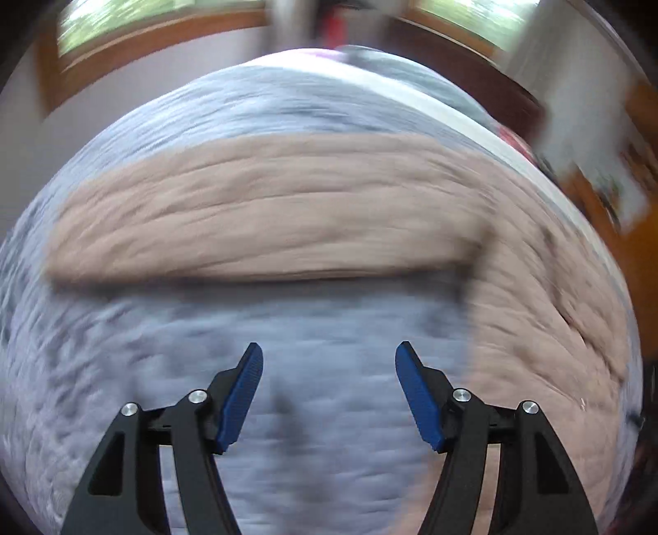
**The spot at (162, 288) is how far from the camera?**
Around 0.134 m.

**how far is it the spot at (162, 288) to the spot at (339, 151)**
Around 0.185 m.

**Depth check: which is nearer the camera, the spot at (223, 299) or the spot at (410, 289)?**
The spot at (223, 299).

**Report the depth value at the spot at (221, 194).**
Around 0.167 m.

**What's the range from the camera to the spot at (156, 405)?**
Around 0.103 m.

